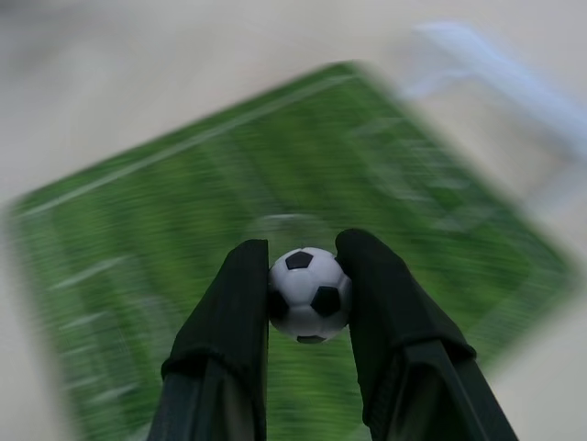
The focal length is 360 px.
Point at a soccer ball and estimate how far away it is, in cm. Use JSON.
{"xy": [308, 282], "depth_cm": 8.1}
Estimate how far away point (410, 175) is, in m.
0.206
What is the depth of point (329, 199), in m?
0.198
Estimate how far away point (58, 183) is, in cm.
20.8
